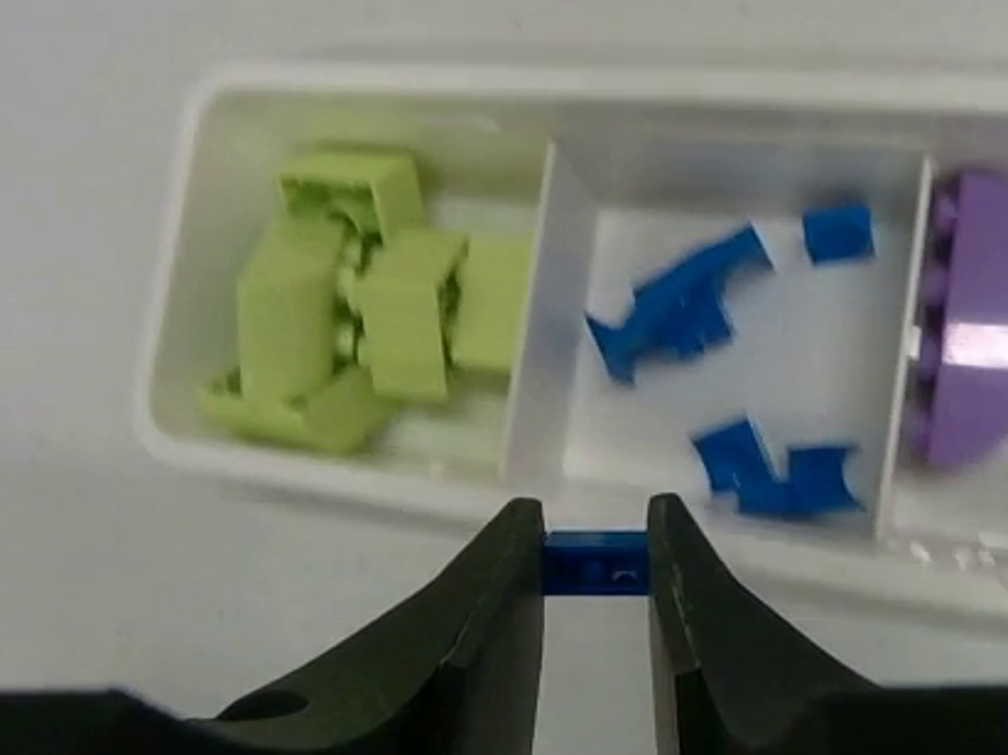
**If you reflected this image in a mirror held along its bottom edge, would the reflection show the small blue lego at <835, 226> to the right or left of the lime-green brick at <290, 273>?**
right

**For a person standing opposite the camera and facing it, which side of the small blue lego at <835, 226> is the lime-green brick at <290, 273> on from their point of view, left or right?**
right

